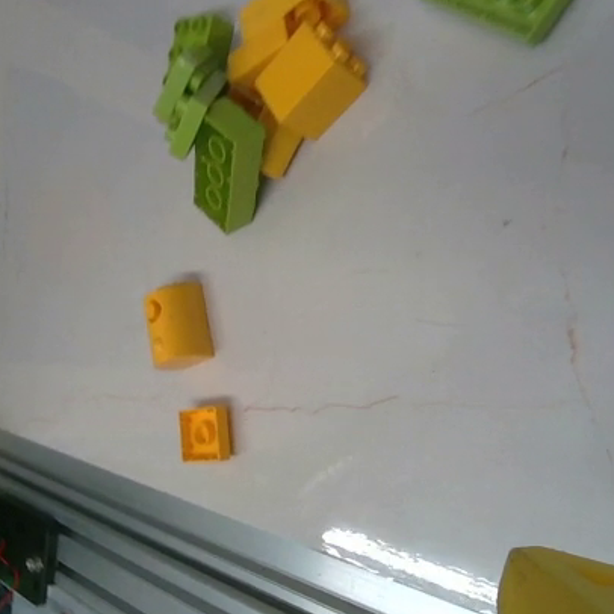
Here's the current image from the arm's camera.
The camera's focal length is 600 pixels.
Would cropping away the right half of the photo leave the small orange brick at (204, 431) in it?
Answer: yes
Which way should the small orange brick at (204, 431) slide to get closer to the centre of the photo, right or left?
Answer: right
If the photo were rotated a quarter turn clockwise, would the larger orange brick at (179, 322) end up nearer the top or bottom?
Answer: top
